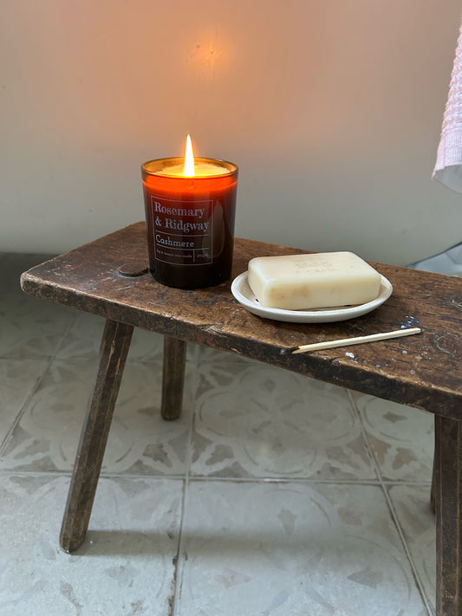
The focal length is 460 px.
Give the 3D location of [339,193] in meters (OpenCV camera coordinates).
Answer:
(0.18, -0.19, 0.75)

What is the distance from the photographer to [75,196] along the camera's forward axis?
76 centimetres

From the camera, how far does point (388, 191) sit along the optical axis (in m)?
0.74

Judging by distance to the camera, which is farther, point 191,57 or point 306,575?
point 191,57

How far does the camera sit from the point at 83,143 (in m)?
0.71

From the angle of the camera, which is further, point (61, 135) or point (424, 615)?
point (61, 135)

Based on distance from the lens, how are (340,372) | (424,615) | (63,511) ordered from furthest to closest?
(63,511) → (424,615) → (340,372)

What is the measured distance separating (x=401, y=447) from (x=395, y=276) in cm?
33

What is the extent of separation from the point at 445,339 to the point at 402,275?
5.1 inches

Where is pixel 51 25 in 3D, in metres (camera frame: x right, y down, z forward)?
(-0.25, -0.39, 0.63)

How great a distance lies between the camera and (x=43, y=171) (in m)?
0.74

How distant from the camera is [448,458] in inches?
14.3

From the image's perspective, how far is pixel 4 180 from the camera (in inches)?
29.3

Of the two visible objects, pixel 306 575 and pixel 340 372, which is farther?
pixel 306 575

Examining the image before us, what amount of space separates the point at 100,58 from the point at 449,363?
62 centimetres

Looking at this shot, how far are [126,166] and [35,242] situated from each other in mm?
221

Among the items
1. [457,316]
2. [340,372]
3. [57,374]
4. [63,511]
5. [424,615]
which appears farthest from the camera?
[57,374]

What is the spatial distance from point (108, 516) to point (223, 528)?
138 millimetres

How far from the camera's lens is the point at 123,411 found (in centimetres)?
73

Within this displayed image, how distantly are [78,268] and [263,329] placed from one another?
0.68 ft

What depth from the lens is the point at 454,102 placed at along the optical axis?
453 mm

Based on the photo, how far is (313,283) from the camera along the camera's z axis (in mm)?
353

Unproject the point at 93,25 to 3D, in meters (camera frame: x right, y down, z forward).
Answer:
(-0.19, -0.39, 0.63)
